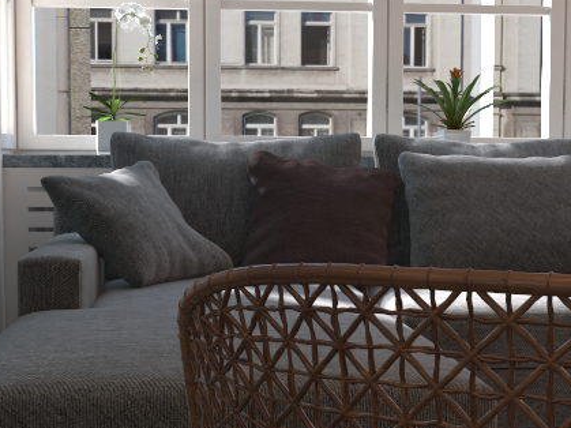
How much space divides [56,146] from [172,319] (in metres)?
1.97

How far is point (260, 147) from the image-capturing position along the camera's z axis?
396cm

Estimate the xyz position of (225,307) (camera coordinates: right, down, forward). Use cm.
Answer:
(-5, 8, 100)

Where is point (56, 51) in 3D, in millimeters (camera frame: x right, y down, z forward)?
(-11404, -8097, 60690)

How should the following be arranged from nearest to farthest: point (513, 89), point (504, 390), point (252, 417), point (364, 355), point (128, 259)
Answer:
point (504, 390) < point (252, 417) < point (364, 355) < point (128, 259) < point (513, 89)

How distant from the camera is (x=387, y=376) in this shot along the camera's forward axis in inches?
83.3

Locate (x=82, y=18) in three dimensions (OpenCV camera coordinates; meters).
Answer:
(-10.06, -9.68, 60.41)

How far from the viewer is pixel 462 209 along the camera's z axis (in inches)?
148

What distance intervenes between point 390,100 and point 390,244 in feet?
2.86

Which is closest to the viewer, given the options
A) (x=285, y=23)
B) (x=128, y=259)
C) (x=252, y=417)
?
(x=252, y=417)

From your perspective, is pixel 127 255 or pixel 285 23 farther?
pixel 285 23

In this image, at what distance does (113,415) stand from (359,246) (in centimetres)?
174

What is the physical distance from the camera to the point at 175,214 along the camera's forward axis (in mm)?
3637

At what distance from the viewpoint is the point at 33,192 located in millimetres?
4161

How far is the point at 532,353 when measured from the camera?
10.2 ft

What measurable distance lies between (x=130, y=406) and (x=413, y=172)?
1986mm

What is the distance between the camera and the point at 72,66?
60.6m

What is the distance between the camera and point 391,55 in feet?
15.0

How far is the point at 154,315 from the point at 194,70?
1.93 metres

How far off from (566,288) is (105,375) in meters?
1.40

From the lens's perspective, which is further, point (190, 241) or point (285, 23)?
point (285, 23)

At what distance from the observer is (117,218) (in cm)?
342
